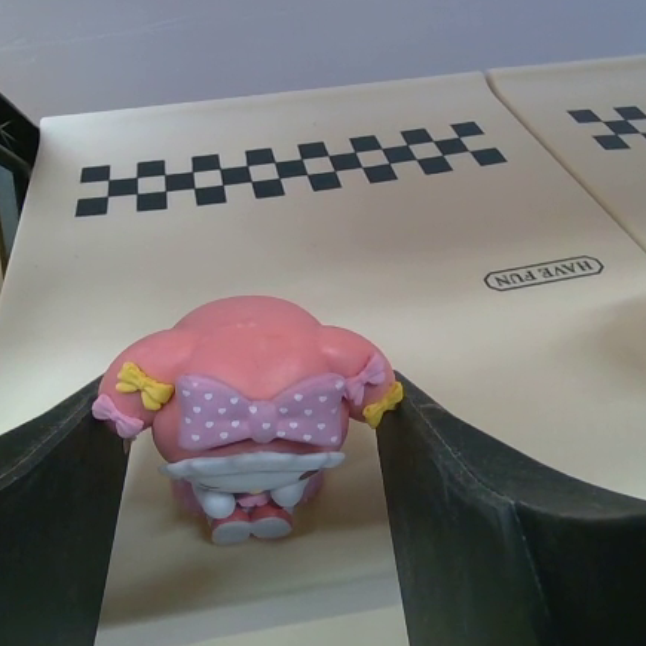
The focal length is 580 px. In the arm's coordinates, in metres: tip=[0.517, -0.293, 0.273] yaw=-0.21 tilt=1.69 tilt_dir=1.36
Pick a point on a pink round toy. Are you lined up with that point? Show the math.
Pink round toy: pixel (248, 392)
Going straight down, the gripper lands at: (255, 384)
Offset right in the image ≈ 0.001 m
Offset up in the image ≈ -0.027 m
Image right, in the arm's axes = (cos(yaw), sin(yaw)) = (cos(-0.21), sin(-0.21)) = (0.978, -0.208)
Image up, in the arm's axes = (-sin(yaw), cos(yaw)) = (0.208, 0.978)
Move = offset right × image right + offset up × image up = 0.001 × (0.978, -0.208) + (-0.027) × (0.208, 0.978) = (-0.005, -0.027) m
New position = tip + move = (0.517, -0.293) + (-0.005, -0.027) = (0.512, -0.320) m
Length of the move = √((-0.005)² + (-0.027)²) = 0.027 m
Lined up (within 0.02 m)? 0.027 ≥ 0.02, so no
